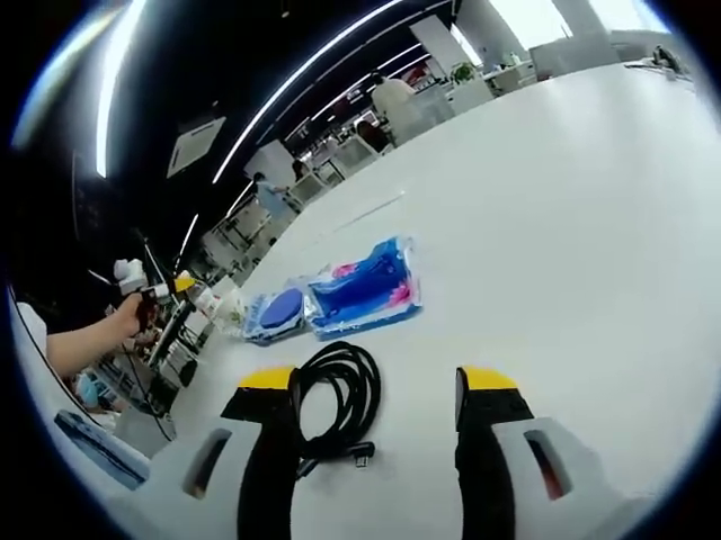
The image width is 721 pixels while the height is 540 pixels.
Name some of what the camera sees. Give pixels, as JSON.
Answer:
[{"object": "coiled cable", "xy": [336, 403]}]

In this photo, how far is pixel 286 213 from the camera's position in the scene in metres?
3.710

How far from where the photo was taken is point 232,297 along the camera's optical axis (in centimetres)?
39.8

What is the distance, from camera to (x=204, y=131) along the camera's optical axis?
236.3 cm

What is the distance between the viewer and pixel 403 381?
15.0cm

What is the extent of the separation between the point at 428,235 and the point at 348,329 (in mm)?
138

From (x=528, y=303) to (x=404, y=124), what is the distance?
1.601 metres

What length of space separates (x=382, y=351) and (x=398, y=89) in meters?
2.750

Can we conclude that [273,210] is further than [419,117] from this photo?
Yes

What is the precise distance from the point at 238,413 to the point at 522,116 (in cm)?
61.3

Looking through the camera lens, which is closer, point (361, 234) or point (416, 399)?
point (416, 399)

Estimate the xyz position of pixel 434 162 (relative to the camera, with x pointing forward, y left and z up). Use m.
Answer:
(0.462, -0.131, 0.213)

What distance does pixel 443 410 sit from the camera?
11.7cm

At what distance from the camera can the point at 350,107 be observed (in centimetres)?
293.2

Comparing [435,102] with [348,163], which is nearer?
[435,102]

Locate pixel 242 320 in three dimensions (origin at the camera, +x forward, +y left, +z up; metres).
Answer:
(0.405, 0.255, -0.113)

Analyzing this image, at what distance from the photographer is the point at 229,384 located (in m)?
0.308

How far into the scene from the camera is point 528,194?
20.3cm
